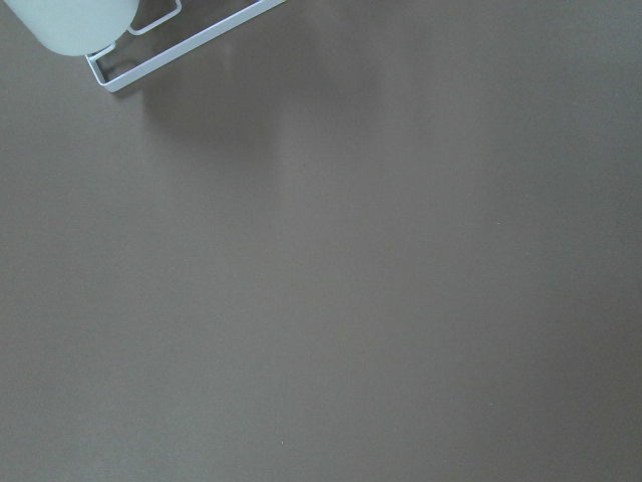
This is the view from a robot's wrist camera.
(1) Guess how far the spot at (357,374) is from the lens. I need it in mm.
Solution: ~366 mm
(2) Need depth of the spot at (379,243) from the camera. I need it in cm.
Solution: ~37 cm
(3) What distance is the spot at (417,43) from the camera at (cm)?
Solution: ~37 cm
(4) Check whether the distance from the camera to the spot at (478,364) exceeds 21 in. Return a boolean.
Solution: false
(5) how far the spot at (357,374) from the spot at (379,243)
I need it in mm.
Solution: ~104 mm
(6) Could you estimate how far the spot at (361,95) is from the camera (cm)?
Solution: ~38 cm
